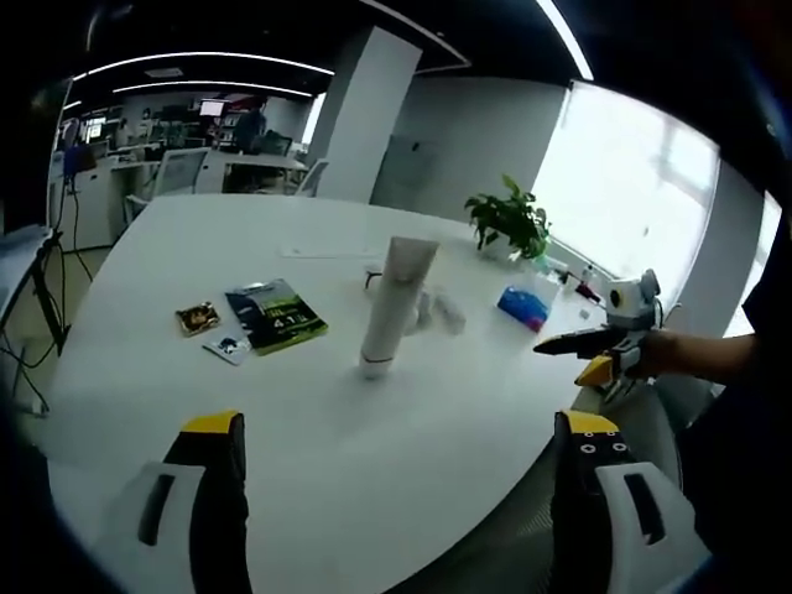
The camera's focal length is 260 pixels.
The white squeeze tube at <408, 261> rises 18.0 cm from the table.
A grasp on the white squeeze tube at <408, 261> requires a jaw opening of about 4.4 cm.
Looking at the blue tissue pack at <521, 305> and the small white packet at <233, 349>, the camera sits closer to the small white packet.
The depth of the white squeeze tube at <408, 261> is 25.3 cm.
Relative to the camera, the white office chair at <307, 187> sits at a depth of 187.0 cm.
